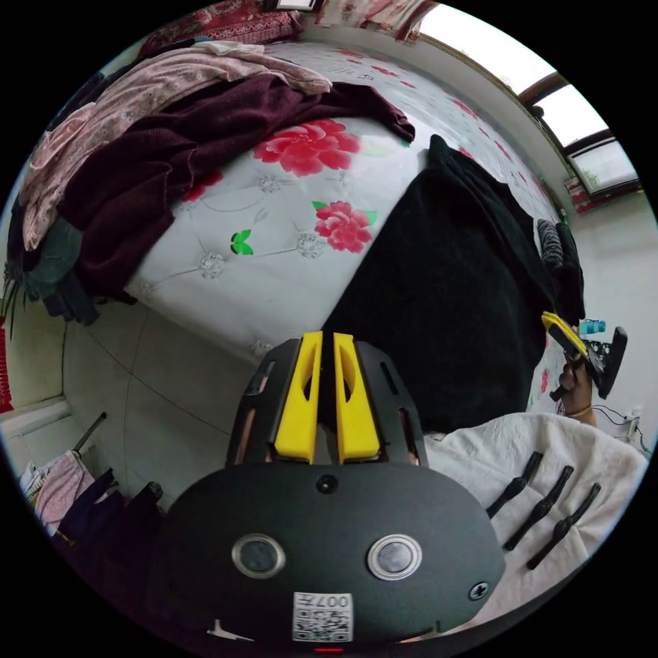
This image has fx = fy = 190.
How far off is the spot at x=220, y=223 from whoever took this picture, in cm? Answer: Approx. 18.2cm
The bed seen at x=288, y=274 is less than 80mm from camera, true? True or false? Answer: False
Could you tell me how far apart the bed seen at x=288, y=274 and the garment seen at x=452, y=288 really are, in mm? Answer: Approx. 217mm
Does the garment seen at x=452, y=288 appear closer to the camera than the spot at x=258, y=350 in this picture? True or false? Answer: False
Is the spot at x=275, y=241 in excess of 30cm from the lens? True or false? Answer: False
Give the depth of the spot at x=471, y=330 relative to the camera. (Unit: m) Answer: Approx. 0.235m
